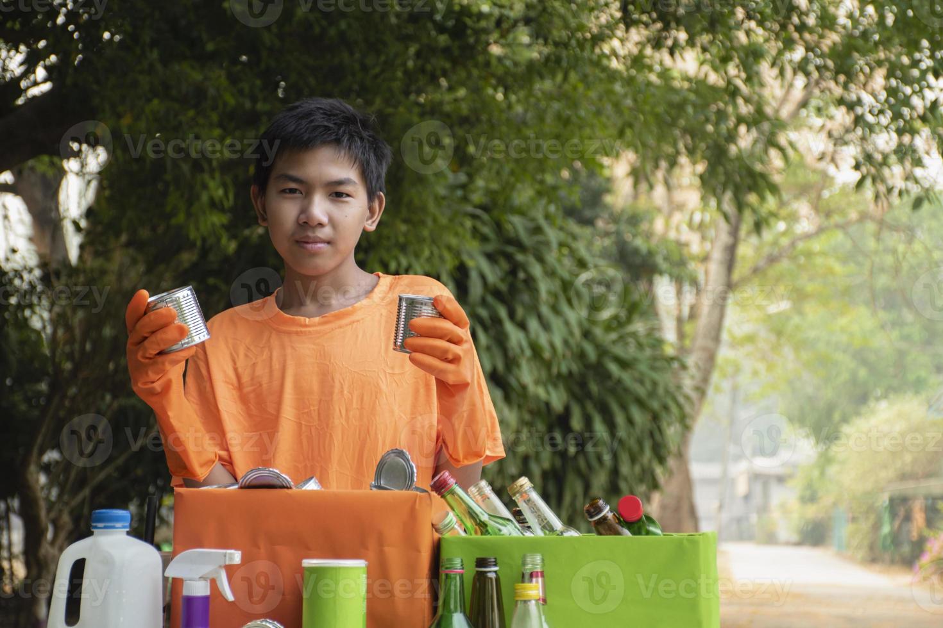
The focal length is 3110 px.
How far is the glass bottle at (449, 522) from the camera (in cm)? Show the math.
Edge pixels: (432, 526), (462, 526)
Actual size ~ 3.6 cm
Apparent size = 462 - 432 = 30 px
Depth = focal length * actual size / apparent size = 3110 * 3.6 / 30 = 373.2 cm
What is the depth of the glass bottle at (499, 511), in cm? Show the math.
Edge pixels: (476, 482), (519, 535)
Actual size ~ 8.4 cm
Apparent size = sqrt((519 - 476)**2 + (535 - 482)**2) = 68 px
Depth = focal length * actual size / apparent size = 3110 * 8.4 / 68 = 384.2 cm
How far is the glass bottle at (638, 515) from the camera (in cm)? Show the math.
Edge pixels: (623, 496), (653, 535)
Actual size ~ 6.0 cm
Apparent size = sqrt((653 - 623)**2 + (535 - 496)**2) = 49 px
Depth = focal length * actual size / apparent size = 3110 * 6.0 / 49 = 380.8 cm
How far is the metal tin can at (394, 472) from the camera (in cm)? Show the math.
Edge pixels: (374, 472), (416, 472)
Actual size ~ 5.1 cm
Apparent size = 416 - 374 = 42 px
Depth = focal length * actual size / apparent size = 3110 * 5.1 / 42 = 377.6 cm
